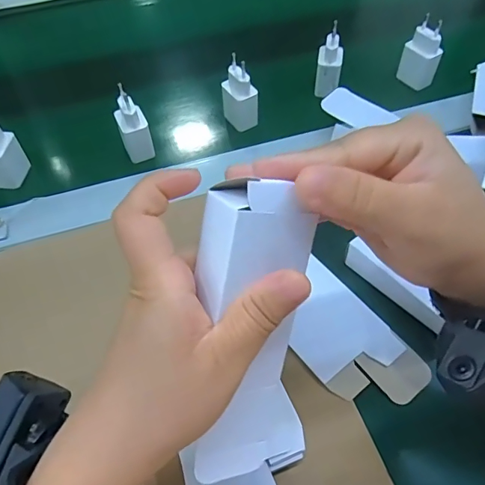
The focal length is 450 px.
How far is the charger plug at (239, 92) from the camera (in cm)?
49.7
